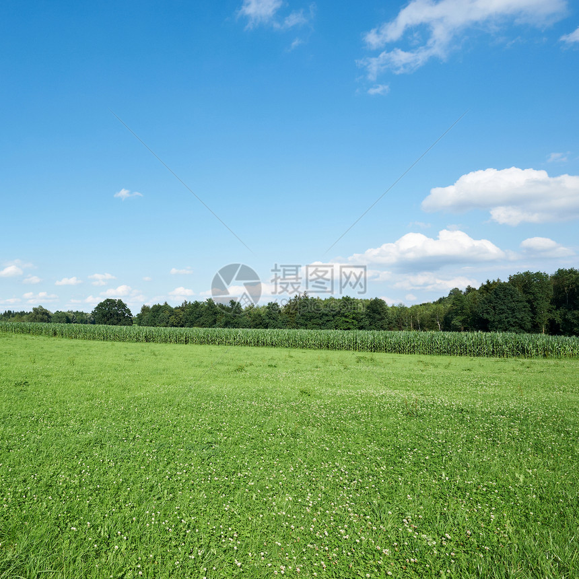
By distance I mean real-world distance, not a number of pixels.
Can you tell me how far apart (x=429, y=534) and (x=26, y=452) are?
8.05 meters

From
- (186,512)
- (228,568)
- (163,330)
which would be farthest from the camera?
(163,330)

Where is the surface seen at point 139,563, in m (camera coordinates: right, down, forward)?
(-2.07, 3.77, 4.62)

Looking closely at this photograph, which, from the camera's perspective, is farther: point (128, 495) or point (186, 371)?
point (186, 371)

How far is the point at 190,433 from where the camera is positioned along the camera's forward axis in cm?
861

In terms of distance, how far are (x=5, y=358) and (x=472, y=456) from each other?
25.4 metres

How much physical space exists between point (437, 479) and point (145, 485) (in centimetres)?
563

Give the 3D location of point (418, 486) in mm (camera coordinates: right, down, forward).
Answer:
(2484, 3794, 6457)

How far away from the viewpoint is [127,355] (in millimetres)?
26703

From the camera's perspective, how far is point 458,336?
42.2 metres

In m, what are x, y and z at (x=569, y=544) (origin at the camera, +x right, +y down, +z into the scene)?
(4.16, 3.79, 4.98)

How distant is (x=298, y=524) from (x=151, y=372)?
15.1 metres

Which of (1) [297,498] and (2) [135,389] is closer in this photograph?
(1) [297,498]

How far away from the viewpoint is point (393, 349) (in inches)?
1768

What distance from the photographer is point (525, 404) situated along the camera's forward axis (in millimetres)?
12148

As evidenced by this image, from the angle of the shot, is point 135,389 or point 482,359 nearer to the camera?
point 135,389

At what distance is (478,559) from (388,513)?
4.44 ft

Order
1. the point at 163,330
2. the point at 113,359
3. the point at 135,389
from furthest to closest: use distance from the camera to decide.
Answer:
the point at 163,330 > the point at 113,359 > the point at 135,389

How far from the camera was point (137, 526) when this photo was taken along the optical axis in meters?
5.19

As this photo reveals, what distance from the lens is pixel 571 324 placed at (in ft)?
224

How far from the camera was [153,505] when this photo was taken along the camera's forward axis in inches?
221

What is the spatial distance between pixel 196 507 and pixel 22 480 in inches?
134

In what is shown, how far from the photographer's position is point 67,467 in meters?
6.68
